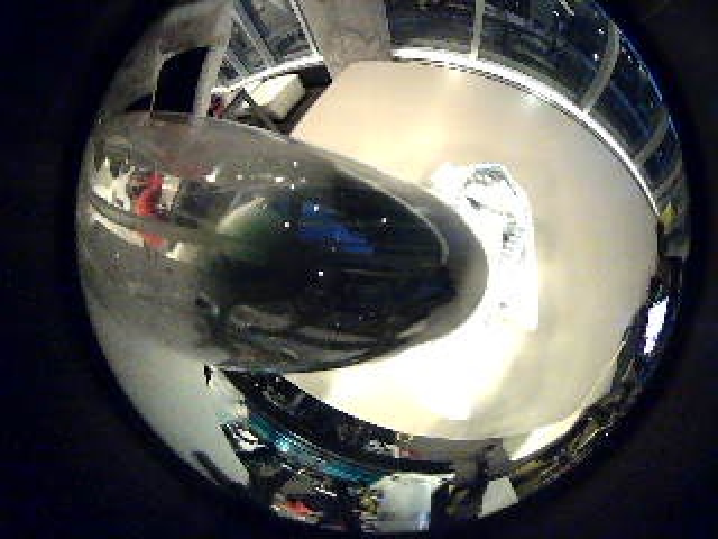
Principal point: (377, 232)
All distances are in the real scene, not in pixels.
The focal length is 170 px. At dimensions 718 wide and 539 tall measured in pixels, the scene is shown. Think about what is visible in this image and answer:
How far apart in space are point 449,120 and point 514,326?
0.459 metres

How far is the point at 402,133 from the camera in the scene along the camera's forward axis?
0.350 meters

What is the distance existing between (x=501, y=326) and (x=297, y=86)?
7.807 ft

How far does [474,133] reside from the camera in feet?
1.083

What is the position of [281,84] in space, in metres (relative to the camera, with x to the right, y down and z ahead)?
(-1.065, -1.505, 1.266)

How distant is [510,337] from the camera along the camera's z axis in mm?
213

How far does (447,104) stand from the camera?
36.7 centimetres

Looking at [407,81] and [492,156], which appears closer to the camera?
[492,156]

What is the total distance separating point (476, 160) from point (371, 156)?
221 millimetres

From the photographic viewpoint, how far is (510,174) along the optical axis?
29.1cm

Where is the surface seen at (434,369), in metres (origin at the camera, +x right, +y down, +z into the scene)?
(0.086, 0.235, 0.215)

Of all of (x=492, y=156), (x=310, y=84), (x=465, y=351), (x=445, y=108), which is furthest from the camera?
(x=310, y=84)

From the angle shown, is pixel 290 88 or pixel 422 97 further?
pixel 290 88

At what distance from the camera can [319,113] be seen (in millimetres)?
416

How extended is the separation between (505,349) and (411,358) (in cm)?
17.1

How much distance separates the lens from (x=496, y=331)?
0.730ft

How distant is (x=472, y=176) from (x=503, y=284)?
0.167 m

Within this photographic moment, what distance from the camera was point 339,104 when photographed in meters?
0.420

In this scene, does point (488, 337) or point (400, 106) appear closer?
point (488, 337)

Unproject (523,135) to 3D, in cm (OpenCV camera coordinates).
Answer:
(36.6, -23.2, 31.5)

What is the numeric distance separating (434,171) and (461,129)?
15.2 cm

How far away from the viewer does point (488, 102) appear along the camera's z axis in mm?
358

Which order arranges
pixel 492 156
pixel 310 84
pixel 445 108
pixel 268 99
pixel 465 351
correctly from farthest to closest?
pixel 310 84
pixel 268 99
pixel 445 108
pixel 492 156
pixel 465 351
